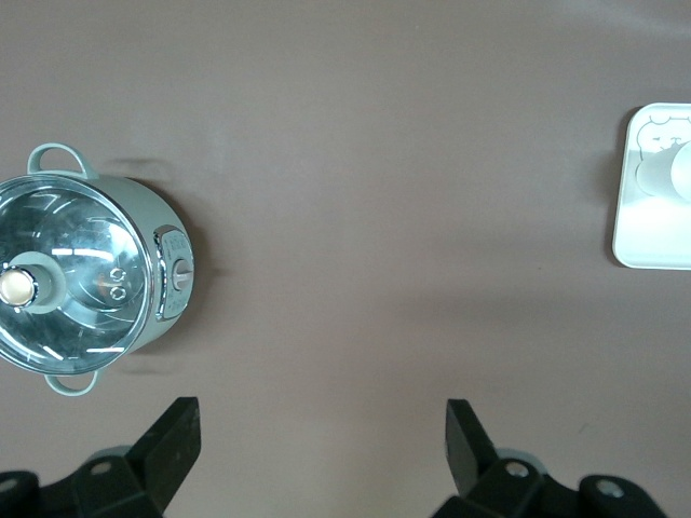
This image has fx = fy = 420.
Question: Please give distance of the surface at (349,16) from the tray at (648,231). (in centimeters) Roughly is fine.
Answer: 50 cm.

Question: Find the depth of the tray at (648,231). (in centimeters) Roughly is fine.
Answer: 57 cm.

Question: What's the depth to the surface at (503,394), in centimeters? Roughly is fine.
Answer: 62 cm.

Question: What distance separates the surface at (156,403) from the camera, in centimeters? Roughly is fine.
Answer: 65 cm.

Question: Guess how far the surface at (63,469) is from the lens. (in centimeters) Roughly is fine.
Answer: 67 cm.

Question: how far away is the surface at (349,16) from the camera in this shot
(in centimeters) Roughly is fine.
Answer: 56 cm.

